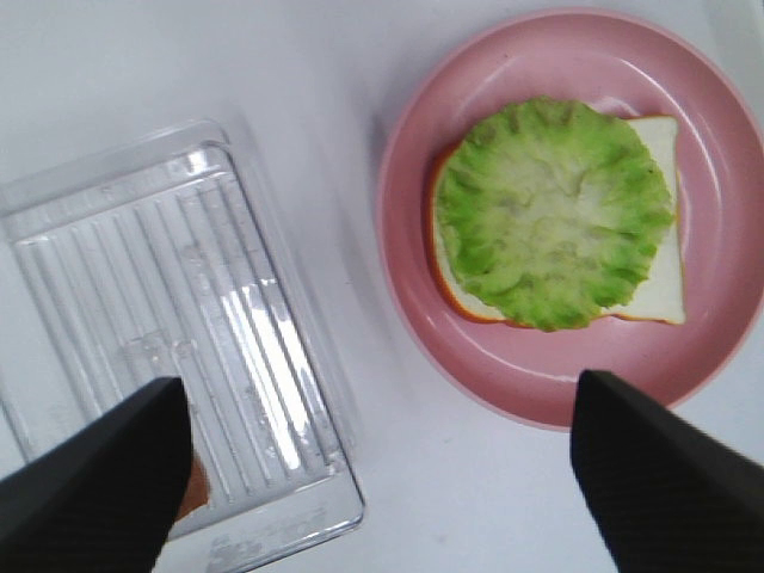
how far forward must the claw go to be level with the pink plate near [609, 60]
0.224 m forward.
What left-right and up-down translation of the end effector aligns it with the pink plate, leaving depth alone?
Jog 0.123 m to the right and 0.060 m up.
